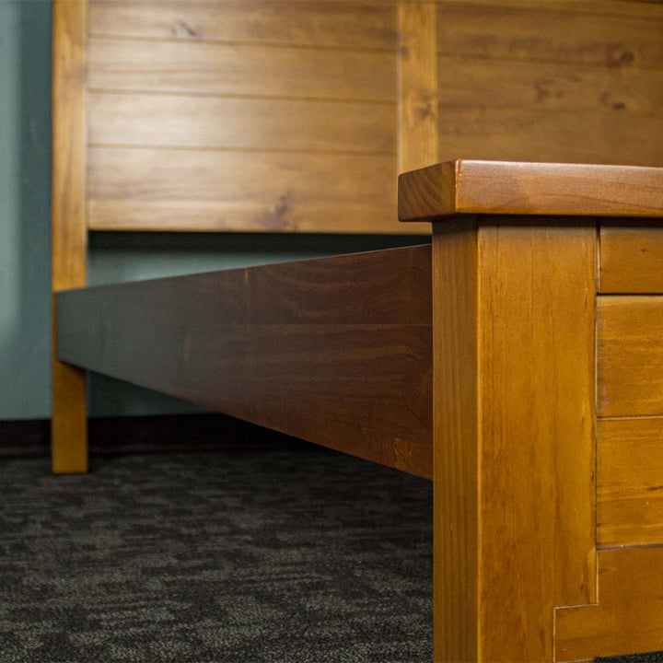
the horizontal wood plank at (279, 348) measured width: 0.21 m
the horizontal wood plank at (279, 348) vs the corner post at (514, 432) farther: the horizontal wood plank
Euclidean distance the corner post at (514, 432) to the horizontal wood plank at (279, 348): 0.73 m
